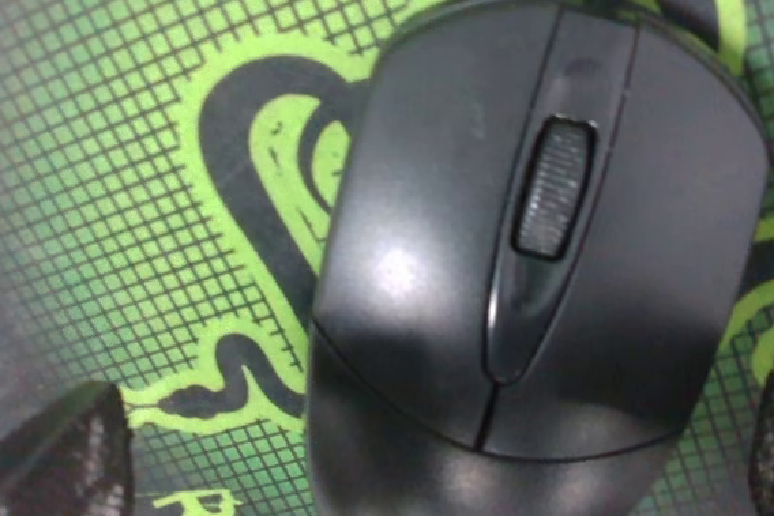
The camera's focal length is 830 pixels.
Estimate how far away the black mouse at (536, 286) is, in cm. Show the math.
Real size ≈ 5.7 cm
Edge pixels: (330, 236), (723, 332)
Size in pixels = √((723 - 330)² + (332 - 236)²) = 405 px
Distance = focal length × real size / size in pixels = 830 × 5.7 / 405 = 11.7 cm
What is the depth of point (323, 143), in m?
0.140
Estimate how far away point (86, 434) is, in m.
0.114
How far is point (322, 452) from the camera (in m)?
0.128
